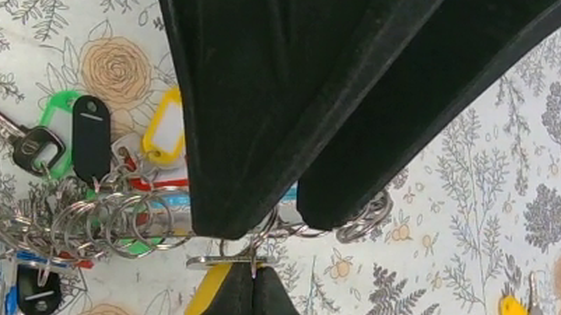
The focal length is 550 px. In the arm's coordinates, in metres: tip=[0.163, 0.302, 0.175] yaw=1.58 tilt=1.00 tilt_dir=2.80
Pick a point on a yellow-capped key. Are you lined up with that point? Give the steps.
Yellow-capped key: at (162, 139)
Going straight down, the gripper lands at: (113, 254)
Error right in the picture ≈ 0.025 m
Error up in the picture ≈ 0.064 m
Picture right, in the arm's axes = (cos(yaw), sin(yaw)) = (cos(1.58), sin(1.58)) = (-0.009, 1.000)
Picture up, in the arm's axes = (-sin(yaw), cos(yaw)) = (-1.000, -0.009)
Move = error right × picture right + error up × picture up = 0.025 × (-0.009, 1.000) + 0.064 × (-1.000, -0.009) = (-0.064, 0.024) m
New position = tip + move = (0.163, 0.302) + (-0.064, 0.024) = (0.099, 0.326) m
Length of the move = √((-0.064)² + 0.024²) = 0.068 m
Lined up (within 0.02 m)? 0.068 ≥ 0.02, so no
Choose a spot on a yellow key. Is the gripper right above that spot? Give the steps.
Yellow key: at (514, 314)
Going straight down, the gripper lands at: (113, 254)
Error right in the picture ≈ 0.328 m
Error up in the picture ≈ -0.056 m
Picture right, in the arm's axes = (cos(yaw), sin(yaw)) = (cos(1.58), sin(1.58)) = (-0.009, 1.000)
Picture up, in the arm's axes = (-sin(yaw), cos(yaw)) = (-1.000, -0.009)
Move = error right × picture right + error up × picture up = 0.328 × (-0.009, 1.000) + (-0.056) × (-1.000, -0.009) = (0.053, 0.329) m
New position = tip + move = (0.163, 0.302) + (0.053, 0.329) = (0.216, 0.631) m
Length of the move = √(0.053² + 0.329²) = 0.333 m
Lined up (within 0.02 m)? 0.333 ≥ 0.02, so no
